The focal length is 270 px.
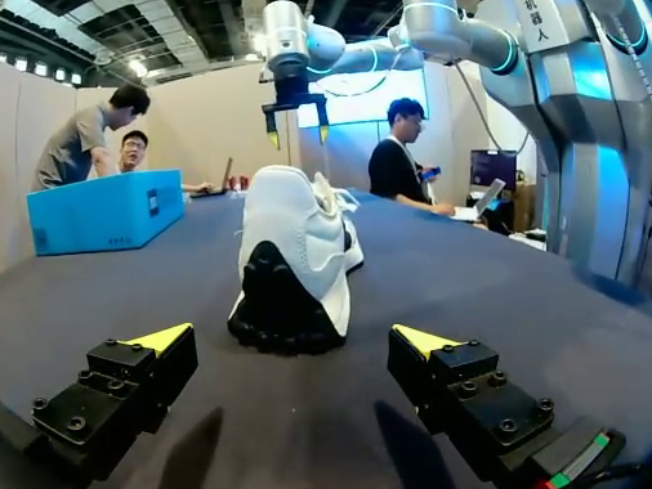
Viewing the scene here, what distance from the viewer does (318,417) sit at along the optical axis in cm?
12.5

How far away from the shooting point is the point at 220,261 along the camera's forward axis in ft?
1.17

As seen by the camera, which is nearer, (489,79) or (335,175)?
(489,79)

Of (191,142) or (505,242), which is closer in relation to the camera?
(505,242)

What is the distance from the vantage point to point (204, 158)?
91.63 inches

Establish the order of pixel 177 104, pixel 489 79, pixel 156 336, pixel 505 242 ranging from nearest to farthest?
pixel 156 336 → pixel 505 242 → pixel 489 79 → pixel 177 104

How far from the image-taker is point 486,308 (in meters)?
0.21

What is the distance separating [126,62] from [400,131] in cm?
586.2

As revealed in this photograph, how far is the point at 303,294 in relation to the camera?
171mm

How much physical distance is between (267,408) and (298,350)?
55mm

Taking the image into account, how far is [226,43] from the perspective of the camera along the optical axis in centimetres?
412.3

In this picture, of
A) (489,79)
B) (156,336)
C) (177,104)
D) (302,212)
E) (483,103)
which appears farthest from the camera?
(483,103)

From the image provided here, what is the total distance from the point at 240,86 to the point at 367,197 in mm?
1990

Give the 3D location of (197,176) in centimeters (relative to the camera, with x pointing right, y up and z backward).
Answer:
(-123.6, 65.1, -237.8)

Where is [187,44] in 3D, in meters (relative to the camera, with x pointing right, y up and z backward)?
(-2.514, 3.782, -3.609)

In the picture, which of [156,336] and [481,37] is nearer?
[156,336]

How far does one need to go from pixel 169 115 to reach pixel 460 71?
2.65m

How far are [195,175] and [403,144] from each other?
6.365 feet

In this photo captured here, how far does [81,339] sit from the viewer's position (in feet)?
0.51

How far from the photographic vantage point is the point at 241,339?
0.19 meters

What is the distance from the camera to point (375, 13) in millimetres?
3726

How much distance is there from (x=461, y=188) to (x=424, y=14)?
8.169ft

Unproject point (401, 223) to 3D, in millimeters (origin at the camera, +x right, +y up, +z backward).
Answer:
(154, 41, -540)
